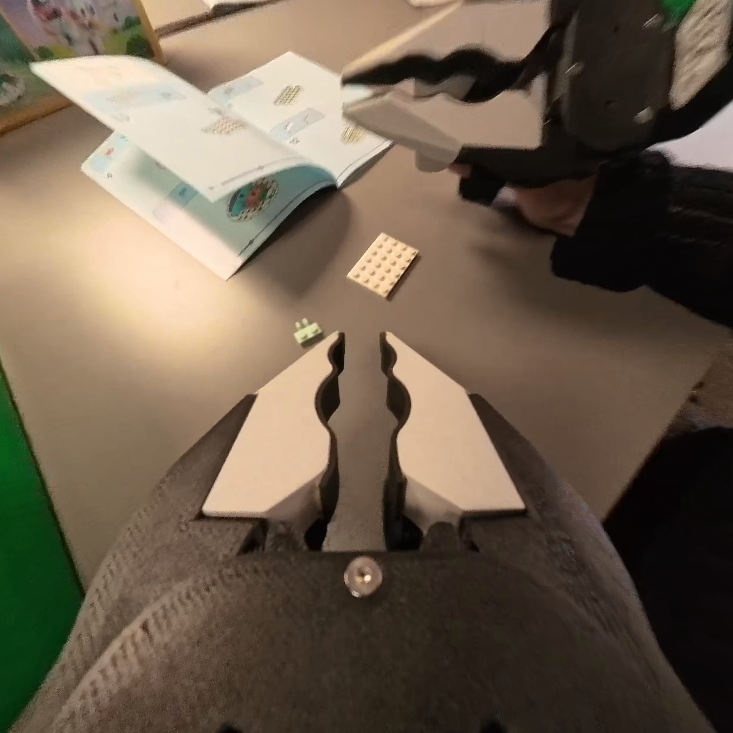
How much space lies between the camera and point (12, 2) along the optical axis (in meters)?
0.224

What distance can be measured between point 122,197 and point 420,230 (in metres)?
0.232

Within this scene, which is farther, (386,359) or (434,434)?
(386,359)

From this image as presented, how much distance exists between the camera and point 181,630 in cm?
4.4

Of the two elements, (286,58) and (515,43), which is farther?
(286,58)

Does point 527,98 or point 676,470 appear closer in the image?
point 527,98

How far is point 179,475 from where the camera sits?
0.070 meters

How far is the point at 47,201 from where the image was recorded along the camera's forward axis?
0.765 ft

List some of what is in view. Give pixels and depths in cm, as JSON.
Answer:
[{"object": "dark sleeve", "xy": [613, 229], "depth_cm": 20.6}, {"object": "booklet", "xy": [222, 159], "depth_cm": 18.6}, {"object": "cream studded plate", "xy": [384, 265], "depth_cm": 22.4}]

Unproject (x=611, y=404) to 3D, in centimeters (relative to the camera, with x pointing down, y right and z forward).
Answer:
(2.4, 15.4, 19.3)

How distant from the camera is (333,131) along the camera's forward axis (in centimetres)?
28.0

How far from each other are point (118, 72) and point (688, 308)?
0.436 m

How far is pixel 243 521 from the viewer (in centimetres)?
6.2

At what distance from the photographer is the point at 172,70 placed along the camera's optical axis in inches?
12.03

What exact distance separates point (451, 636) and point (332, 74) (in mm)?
439

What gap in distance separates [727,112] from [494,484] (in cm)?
52.4

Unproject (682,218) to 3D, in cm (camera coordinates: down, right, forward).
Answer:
(-9.4, 20.0, 19.5)

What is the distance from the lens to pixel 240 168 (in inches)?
7.28
